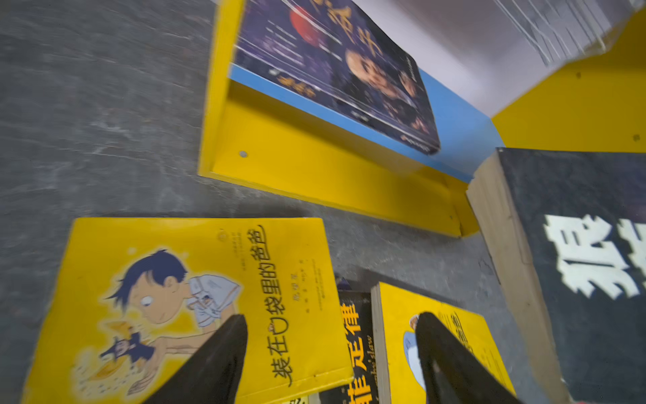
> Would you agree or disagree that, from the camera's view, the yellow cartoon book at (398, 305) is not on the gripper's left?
Agree.
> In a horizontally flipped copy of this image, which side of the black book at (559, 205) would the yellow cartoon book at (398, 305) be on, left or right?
Right.
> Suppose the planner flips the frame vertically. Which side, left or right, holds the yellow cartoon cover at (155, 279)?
Left.
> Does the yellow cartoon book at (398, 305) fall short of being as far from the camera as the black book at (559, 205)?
No.
